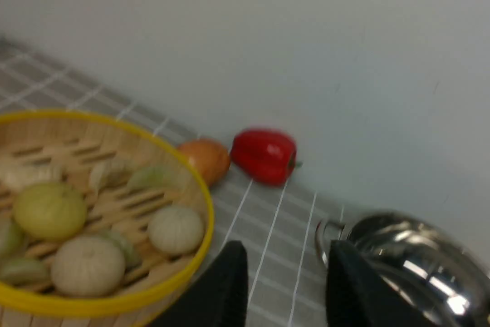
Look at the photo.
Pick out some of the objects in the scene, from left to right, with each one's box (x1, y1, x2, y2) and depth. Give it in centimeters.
yellow-green round fruit: [13, 182, 87, 241]; 31.2 cm
beige round vegetable: [50, 236, 126, 297]; 29.1 cm
pale green vegetable piece: [98, 229, 142, 268]; 34.7 cm
pale green vegetable piece: [127, 166, 186, 189]; 40.8 cm
beige round vegetable: [147, 205, 204, 255]; 35.8 cm
red bell pepper: [230, 128, 301, 186]; 52.3 cm

